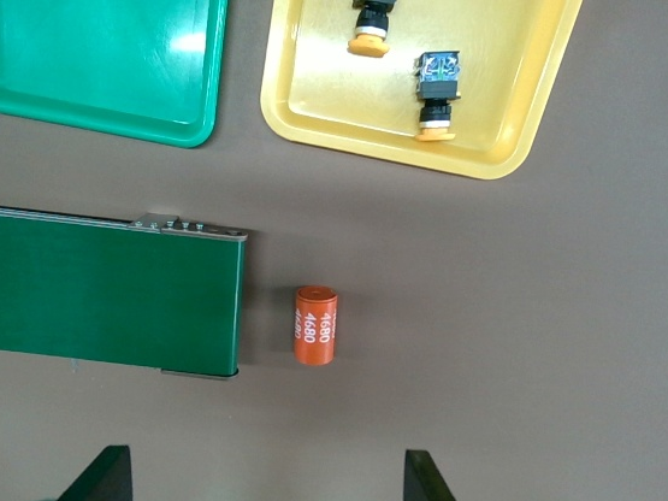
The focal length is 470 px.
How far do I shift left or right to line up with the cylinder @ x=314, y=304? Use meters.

Something like 0.027 m right.

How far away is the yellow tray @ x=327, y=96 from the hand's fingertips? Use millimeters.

Roughly 393 mm.

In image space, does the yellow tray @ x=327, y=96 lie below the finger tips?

No.

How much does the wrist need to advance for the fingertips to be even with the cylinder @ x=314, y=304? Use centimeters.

33.9 cm in the pointing direction.

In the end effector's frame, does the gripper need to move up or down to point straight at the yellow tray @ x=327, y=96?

It's up.

